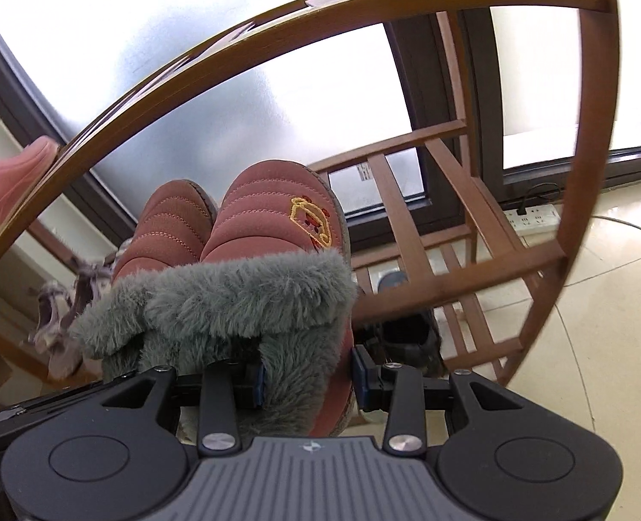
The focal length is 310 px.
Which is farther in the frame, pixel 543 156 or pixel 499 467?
pixel 543 156

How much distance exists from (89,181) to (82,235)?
0.159m

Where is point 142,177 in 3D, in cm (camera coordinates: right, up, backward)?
(-42.1, 20.2, -65.7)

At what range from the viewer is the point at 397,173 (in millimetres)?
695

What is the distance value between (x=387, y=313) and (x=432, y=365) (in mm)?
131

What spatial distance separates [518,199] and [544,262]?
2.048ft

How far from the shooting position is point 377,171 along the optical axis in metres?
0.365

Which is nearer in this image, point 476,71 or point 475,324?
point 475,324

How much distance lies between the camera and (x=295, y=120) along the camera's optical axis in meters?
0.586

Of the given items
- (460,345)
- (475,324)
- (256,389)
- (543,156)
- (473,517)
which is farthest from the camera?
(543,156)

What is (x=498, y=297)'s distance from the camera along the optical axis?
65.7 cm

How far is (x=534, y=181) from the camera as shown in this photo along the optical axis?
26.81 inches

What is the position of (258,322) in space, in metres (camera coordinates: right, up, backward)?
(-0.019, -0.019, -0.094)

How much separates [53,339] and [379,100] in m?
0.669

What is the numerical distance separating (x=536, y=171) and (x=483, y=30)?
0.434m

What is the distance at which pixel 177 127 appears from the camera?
1.895 ft

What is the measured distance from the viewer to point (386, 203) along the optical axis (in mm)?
327

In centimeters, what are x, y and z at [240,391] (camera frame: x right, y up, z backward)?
(-2.3, -3.7, -8.4)

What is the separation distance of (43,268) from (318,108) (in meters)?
0.763

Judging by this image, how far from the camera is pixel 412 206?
0.756 metres

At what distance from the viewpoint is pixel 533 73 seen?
476 mm

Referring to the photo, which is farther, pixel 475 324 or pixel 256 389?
pixel 475 324

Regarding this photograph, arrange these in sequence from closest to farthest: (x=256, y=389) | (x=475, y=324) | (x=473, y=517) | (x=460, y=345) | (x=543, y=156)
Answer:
(x=473, y=517)
(x=256, y=389)
(x=475, y=324)
(x=460, y=345)
(x=543, y=156)
